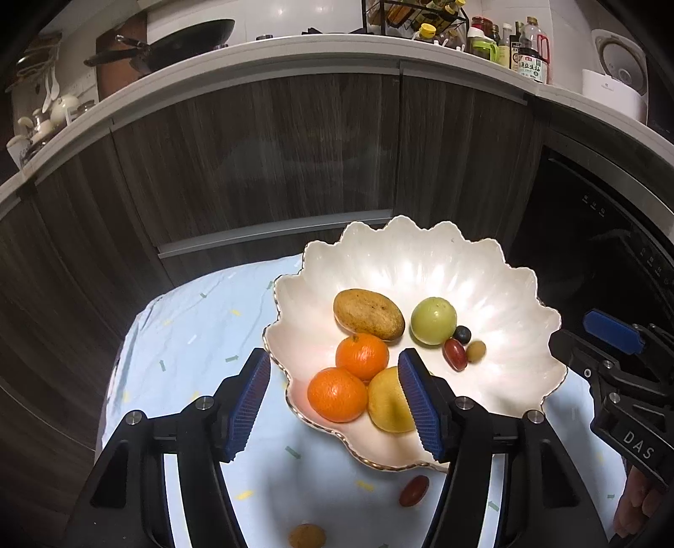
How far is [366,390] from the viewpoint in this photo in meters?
0.182

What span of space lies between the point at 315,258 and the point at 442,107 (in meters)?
0.433

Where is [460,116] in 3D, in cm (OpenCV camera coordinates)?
(27.0, -36.3, 41.5)

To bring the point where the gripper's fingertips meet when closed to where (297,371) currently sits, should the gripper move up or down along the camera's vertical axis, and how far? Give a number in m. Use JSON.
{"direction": "down", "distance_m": 0.032}

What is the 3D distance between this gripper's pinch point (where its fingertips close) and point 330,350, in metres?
0.122

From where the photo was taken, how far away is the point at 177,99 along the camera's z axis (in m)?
0.313

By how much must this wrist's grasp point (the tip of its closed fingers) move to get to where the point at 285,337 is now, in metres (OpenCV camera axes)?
(-0.040, 0.008, 0.082)

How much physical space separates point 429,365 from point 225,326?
8.95 inches

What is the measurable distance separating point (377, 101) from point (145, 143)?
0.459 m

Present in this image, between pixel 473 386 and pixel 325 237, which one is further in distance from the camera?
pixel 325 237

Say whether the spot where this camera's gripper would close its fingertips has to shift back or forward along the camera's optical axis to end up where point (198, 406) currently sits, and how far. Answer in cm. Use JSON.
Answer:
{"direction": "back", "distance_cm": 6.2}

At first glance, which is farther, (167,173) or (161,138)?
(167,173)

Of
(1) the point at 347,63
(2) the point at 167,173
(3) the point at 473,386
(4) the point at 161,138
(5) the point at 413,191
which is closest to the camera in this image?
(3) the point at 473,386

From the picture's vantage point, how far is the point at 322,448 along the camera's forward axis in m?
0.188

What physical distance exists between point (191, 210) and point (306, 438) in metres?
0.498

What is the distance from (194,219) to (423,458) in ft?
1.889

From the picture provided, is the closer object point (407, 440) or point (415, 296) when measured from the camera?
point (407, 440)

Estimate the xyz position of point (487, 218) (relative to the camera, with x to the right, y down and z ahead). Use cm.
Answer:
(43.0, -19.1, 61.8)

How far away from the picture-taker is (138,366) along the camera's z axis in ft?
0.768

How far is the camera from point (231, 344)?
265 millimetres

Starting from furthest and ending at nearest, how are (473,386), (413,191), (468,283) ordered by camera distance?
1. (413,191)
2. (468,283)
3. (473,386)

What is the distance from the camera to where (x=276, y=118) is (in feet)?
1.279

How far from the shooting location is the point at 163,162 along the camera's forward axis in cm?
39.0

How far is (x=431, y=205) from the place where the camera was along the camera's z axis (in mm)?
571

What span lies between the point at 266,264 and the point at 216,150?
264 mm

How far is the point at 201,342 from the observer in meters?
0.266

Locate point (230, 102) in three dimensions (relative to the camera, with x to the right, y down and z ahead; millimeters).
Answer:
(-184, -328, 348)
